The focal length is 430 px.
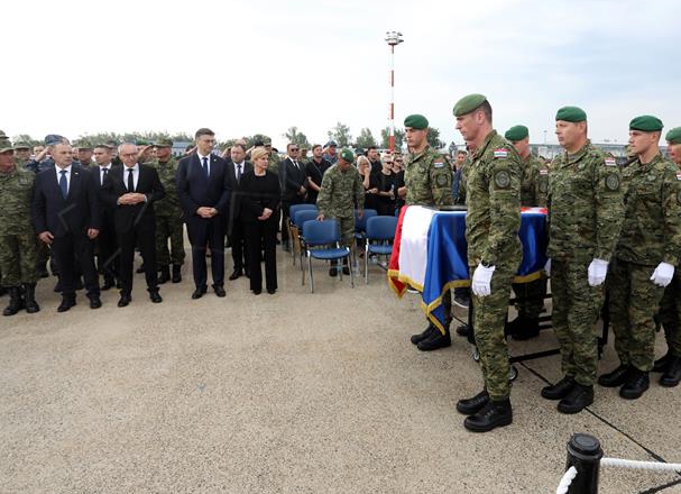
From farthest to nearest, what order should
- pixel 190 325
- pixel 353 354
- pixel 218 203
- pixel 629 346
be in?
pixel 218 203 > pixel 190 325 > pixel 353 354 > pixel 629 346

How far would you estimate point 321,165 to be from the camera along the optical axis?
924 cm

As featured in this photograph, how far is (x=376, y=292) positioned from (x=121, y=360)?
9.86 feet

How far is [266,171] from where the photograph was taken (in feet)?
19.0

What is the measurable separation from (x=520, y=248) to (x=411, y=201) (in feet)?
5.97

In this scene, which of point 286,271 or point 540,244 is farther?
point 286,271

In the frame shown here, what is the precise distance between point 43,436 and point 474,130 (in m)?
3.44

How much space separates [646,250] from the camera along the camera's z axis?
9.96 ft

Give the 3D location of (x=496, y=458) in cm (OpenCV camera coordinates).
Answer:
(92, 124, 256)

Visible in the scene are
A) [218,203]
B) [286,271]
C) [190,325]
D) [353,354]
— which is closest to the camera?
[353,354]

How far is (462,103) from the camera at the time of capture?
277 centimetres

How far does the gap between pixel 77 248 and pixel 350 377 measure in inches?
155

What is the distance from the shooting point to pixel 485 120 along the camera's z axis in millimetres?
2808

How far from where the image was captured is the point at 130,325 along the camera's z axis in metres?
4.90

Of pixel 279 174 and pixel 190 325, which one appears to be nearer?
pixel 190 325

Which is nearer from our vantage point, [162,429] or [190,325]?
[162,429]

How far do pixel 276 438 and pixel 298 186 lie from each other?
20.0 ft

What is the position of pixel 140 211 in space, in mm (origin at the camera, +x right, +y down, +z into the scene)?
(-2457, -455, 5583)

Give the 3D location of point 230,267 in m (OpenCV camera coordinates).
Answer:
(-1.80, 0.32, 7.40)

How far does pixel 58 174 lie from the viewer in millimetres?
5348

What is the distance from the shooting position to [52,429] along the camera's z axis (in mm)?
3118

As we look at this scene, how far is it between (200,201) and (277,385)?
3190 millimetres

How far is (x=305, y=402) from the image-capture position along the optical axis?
3.25 m
